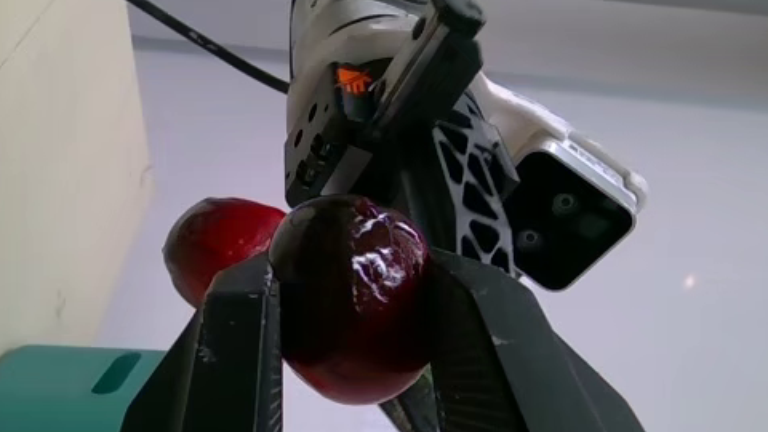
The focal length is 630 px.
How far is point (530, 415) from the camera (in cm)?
6.0
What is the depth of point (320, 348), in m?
0.088
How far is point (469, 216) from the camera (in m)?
0.122
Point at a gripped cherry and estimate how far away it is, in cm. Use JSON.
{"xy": [346, 293], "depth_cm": 8.7}
